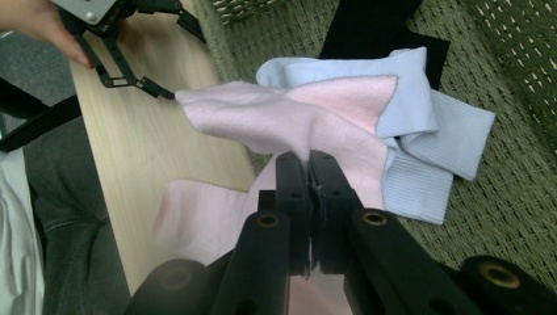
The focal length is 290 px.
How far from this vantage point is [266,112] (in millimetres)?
121

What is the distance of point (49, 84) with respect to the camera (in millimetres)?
1180

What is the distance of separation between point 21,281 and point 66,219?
0.283ft

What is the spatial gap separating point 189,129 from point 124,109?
3.49 inches

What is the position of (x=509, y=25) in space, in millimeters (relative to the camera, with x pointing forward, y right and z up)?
(259, 211, 120)

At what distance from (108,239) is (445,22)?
514mm

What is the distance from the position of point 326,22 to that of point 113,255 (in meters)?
0.418

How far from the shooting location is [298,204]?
7.8cm

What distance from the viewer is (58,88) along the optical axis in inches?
46.12

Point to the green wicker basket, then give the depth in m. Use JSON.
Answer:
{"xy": [519, 190], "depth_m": 0.260}

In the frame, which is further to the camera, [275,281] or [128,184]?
[128,184]

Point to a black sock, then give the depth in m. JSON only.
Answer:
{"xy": [368, 26], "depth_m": 0.288}

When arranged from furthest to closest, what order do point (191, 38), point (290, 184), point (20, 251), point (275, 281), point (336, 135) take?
point (20, 251), point (191, 38), point (336, 135), point (290, 184), point (275, 281)

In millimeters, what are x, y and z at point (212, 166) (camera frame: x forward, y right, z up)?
(312, -72, -10)

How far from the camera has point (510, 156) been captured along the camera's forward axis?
266mm

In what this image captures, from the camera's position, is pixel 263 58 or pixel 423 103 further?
pixel 263 58

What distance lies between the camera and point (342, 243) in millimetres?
78

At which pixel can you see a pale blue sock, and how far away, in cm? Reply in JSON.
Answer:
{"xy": [422, 110], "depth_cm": 25.3}

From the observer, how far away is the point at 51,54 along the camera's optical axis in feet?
3.922

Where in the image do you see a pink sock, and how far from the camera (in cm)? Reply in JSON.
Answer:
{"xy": [263, 121], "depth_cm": 11.8}

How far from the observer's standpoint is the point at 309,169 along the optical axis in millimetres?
103
